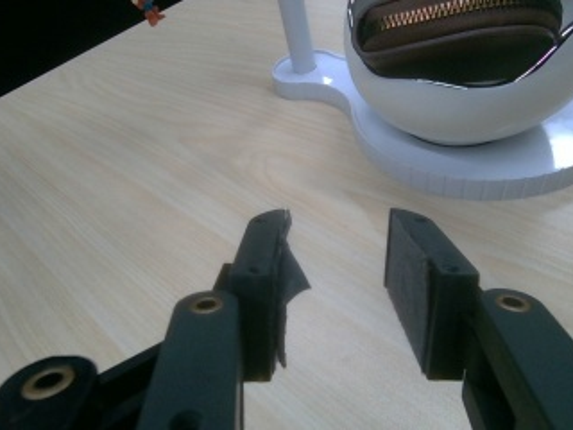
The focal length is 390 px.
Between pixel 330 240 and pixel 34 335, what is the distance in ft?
0.57

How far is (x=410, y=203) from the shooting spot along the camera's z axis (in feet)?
0.74

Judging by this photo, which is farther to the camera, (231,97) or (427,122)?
(231,97)

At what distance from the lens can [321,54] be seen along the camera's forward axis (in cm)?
34.4

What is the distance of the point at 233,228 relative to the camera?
9.58 inches

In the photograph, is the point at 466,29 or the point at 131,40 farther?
the point at 131,40

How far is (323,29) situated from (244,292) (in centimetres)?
40.3

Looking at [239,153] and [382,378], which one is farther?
[239,153]

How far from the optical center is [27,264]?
0.858 ft

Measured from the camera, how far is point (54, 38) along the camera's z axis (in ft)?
1.89

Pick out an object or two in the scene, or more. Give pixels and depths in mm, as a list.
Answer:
- brown zip pouch [461,31]: 155 mm

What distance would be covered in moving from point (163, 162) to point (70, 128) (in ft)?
0.45

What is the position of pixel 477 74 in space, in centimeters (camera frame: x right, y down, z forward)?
(8.6, -6.3, 17.0)

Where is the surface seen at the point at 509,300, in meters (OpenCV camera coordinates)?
(0.041, 0.016, 0.069)

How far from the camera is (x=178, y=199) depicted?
274mm

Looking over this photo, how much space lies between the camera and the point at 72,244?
26.6 centimetres

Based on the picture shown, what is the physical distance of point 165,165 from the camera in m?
0.30

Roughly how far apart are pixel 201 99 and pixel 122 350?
23.8 cm
